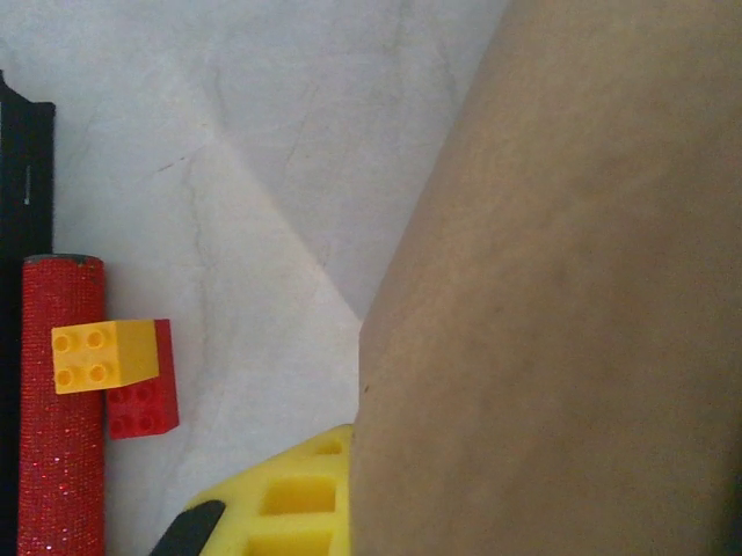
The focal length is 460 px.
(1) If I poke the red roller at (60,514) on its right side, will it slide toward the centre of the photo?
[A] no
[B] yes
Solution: [A]
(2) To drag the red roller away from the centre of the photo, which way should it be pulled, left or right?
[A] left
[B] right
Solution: [A]
